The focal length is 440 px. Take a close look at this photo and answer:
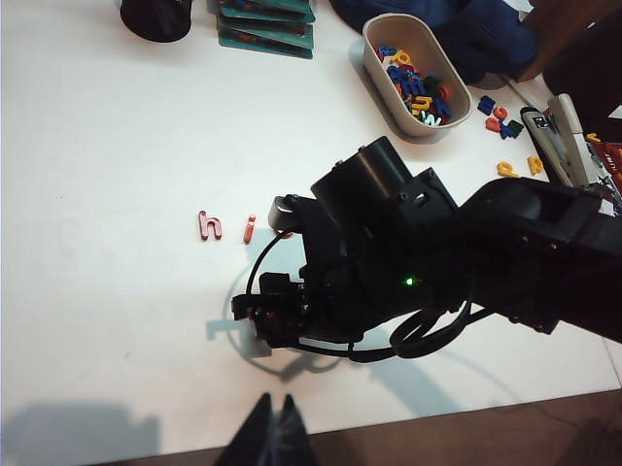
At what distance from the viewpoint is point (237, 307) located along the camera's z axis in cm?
32.2

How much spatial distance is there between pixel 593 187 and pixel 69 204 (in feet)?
2.31

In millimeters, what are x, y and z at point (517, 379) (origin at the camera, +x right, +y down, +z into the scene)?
(226, 166, 506)

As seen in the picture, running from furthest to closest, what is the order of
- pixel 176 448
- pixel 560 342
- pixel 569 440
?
1. pixel 569 440
2. pixel 560 342
3. pixel 176 448

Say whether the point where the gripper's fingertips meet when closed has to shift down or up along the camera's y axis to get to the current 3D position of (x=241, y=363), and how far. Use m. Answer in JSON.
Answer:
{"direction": "down", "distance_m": 0.084}

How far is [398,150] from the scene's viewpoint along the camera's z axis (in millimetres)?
605

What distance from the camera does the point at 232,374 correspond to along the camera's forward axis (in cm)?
40.8

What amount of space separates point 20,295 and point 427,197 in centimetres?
34.9

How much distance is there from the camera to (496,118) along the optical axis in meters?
0.70

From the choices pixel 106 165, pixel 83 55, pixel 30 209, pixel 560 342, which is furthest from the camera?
pixel 560 342

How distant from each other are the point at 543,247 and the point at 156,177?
39.1 centimetres

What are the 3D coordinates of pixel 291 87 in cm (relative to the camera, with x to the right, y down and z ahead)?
(-3.8, -19.6, 59.1)

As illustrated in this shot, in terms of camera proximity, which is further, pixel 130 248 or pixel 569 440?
pixel 569 440

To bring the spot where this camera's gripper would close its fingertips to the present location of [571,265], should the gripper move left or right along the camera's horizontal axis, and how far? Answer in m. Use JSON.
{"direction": "right", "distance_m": 0.121}

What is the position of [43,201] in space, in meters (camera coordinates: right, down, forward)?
(-0.262, -0.031, 0.422)

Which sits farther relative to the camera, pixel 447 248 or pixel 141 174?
pixel 141 174

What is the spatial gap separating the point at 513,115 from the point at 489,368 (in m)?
0.43

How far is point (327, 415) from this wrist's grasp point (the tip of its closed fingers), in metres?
0.35

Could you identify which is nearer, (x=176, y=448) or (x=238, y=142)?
(x=176, y=448)

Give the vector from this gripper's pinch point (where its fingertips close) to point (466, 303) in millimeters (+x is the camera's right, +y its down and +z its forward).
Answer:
(86, -2, 134)

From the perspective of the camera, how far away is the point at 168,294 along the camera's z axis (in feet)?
1.38

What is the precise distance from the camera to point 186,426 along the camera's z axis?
0.38m

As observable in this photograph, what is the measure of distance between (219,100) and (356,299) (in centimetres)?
34.6

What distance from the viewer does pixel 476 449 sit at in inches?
50.21

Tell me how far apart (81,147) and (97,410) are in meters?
0.26

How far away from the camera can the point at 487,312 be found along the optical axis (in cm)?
23.8

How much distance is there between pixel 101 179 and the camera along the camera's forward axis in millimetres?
450
